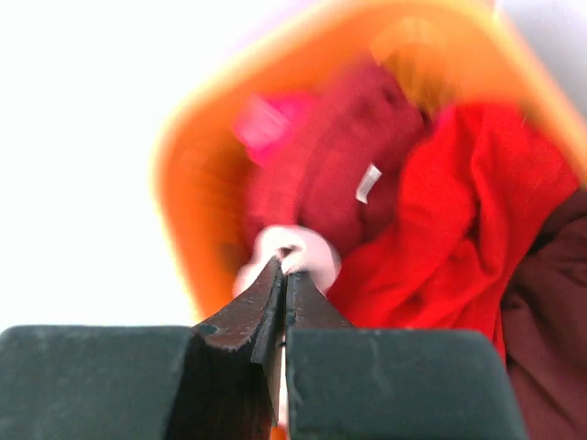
(1) How far from the spot at (382, 269) is the spot at (454, 307)?
(a) 5.0 centimetres
(b) 10.5 centimetres
Solution: (a)
(2) Which one is more distant from the lens: the spot at (537, 220) or the spot at (545, 55)?
(a) the spot at (537, 220)
(b) the spot at (545, 55)
Solution: (b)
(3) Depth estimate for the spot at (382, 269), please.
(a) 24.5 centimetres
(b) 10.6 centimetres
(c) 37.4 centimetres
(d) 16.1 centimetres
Solution: (a)
(4) Tell me the distance from the camera to the spot at (270, 135).
(a) 63.8 centimetres
(b) 13.5 centimetres
(c) 29.3 centimetres
Solution: (c)
(5) How far away does the spot at (169, 209) sit from the point where this was shot?
(a) 45.0 centimetres
(b) 28.4 centimetres
Solution: (b)
(6) Quick one: depth of the spot at (342, 199)?
(a) 26.8 centimetres
(b) 229.6 centimetres
(c) 54.8 centimetres
(d) 112.2 centimetres
Solution: (a)
